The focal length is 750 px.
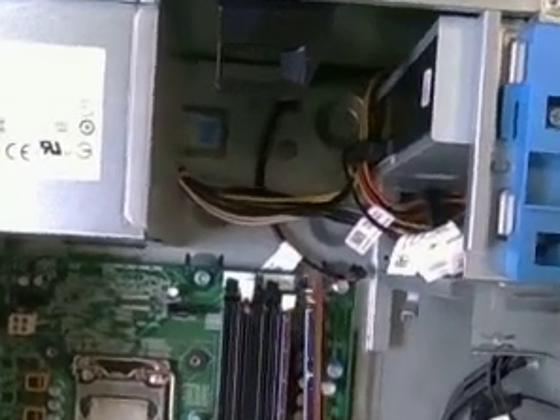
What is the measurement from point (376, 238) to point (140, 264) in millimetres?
122

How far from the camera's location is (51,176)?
245 millimetres

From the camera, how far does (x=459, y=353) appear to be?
0.409 metres

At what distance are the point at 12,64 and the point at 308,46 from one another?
0.097 m

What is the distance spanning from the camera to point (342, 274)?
1.291 ft

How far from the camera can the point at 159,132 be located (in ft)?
0.889

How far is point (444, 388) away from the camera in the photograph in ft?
1.336

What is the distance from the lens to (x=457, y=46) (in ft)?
0.832

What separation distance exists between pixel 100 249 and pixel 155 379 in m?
0.074

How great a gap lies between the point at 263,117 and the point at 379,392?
16.2 cm

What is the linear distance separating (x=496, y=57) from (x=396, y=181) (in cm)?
11.1

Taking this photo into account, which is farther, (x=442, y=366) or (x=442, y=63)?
(x=442, y=366)

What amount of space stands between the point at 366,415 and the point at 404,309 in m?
0.062

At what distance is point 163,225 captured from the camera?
29.7cm

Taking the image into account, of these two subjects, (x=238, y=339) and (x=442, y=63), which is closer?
(x=442, y=63)

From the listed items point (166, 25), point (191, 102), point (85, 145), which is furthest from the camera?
point (191, 102)

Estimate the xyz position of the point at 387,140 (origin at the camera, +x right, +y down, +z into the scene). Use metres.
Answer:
(0.047, -0.030, 0.335)

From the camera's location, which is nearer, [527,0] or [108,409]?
[527,0]

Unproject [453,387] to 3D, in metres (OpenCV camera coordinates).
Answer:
(0.096, 0.098, 0.408)

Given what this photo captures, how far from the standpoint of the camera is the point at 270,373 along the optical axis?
379 mm

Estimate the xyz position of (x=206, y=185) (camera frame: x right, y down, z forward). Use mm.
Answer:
(-37, -12, 380)

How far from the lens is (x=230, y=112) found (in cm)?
40.4

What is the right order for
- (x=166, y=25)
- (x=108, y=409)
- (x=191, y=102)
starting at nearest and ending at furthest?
(x=166, y=25), (x=108, y=409), (x=191, y=102)
